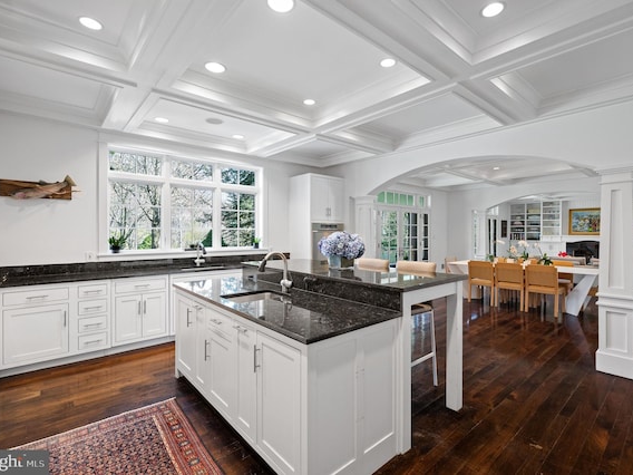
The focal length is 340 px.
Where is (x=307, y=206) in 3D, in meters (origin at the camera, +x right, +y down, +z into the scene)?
(-0.15, -0.51, 5.58)

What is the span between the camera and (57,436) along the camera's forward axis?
2.32 m

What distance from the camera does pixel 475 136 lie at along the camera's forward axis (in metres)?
4.05

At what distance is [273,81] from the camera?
314 centimetres

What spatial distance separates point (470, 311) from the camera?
5.56 metres

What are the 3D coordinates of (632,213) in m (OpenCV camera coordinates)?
(2.96, -0.22, 3.03)

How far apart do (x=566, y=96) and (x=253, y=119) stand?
10.5 feet

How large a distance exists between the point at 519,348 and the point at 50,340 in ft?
16.6

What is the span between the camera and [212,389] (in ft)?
8.19

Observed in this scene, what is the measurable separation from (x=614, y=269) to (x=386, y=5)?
10.7 ft

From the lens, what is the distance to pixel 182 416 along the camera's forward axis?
2522 mm

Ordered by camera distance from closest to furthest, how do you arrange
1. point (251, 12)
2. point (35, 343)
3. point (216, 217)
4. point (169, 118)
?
point (251, 12) → point (35, 343) → point (169, 118) → point (216, 217)

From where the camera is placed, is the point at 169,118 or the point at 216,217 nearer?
the point at 169,118

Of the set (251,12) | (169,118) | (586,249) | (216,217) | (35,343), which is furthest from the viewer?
(586,249)

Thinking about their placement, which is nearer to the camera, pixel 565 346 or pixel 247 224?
pixel 565 346

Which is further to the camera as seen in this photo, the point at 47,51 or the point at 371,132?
the point at 371,132

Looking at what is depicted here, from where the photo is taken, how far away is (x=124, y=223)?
453 cm

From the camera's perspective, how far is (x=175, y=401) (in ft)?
9.00

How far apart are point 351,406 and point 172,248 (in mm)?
3867

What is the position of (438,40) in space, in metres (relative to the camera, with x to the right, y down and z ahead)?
(0.79, -1.28, 2.15)

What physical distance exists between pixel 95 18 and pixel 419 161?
3.82 meters

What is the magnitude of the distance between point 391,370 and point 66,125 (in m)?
4.39

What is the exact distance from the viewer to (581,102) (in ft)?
10.5
